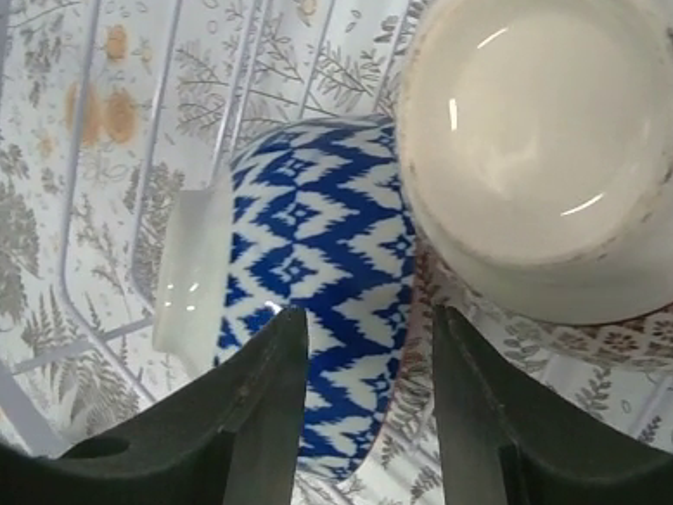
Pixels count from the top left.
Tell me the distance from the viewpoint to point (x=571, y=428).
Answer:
8.1 cm
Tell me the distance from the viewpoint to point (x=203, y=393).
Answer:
9.7 cm
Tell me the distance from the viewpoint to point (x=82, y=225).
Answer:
42.0 cm
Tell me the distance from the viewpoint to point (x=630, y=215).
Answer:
10.8 cm
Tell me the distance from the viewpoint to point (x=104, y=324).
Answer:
41.9 cm
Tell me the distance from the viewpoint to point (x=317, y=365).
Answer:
16.8 cm
